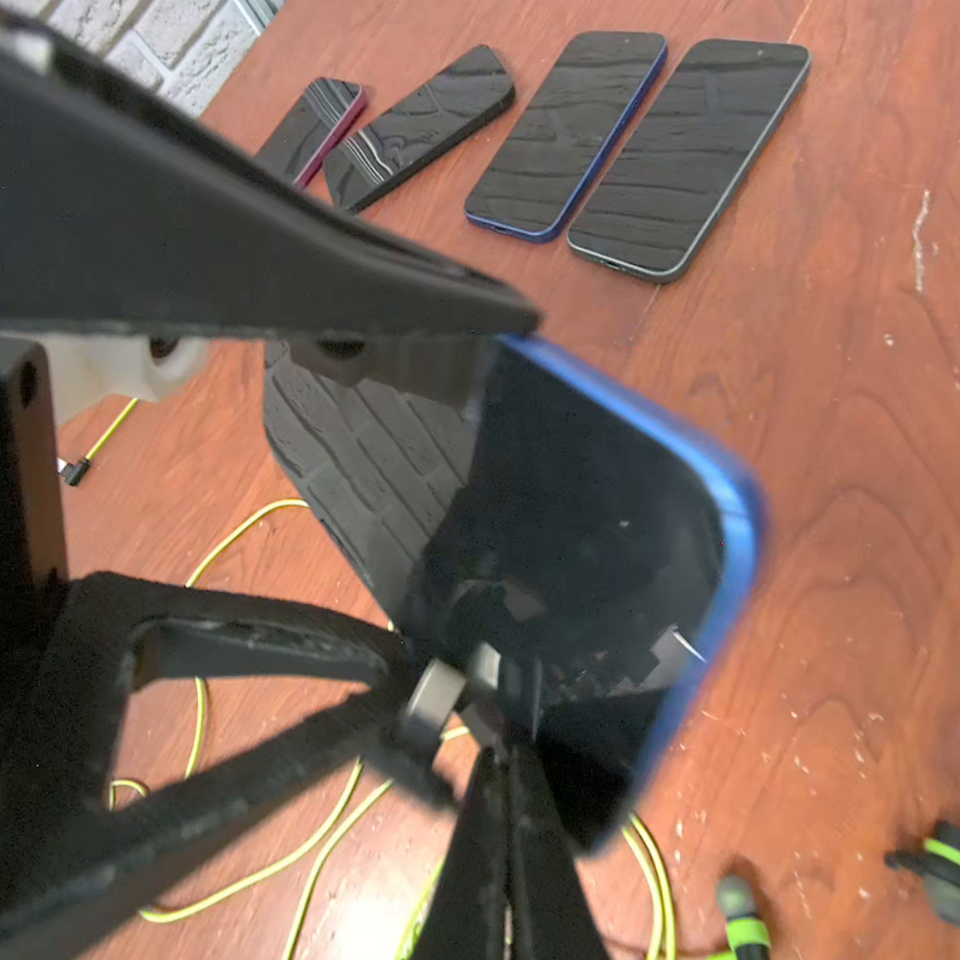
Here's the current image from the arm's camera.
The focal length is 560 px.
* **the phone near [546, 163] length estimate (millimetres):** 149
